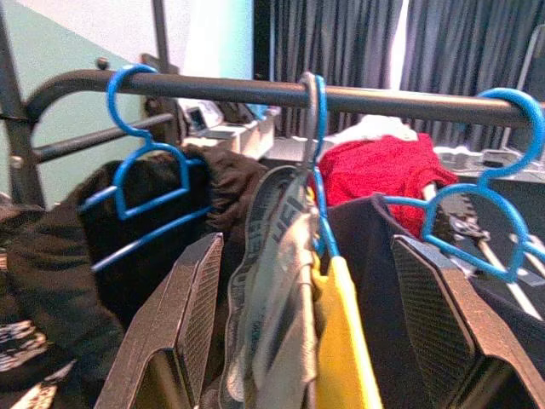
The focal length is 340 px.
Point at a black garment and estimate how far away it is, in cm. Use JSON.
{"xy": [80, 307], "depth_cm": 25.2}
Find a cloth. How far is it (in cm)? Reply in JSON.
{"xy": [345, 381], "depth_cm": 11.4}
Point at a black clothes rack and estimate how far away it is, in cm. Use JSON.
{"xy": [383, 104], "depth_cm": 24.9}
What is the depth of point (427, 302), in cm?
8.7
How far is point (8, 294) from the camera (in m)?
0.247
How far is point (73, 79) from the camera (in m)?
0.290
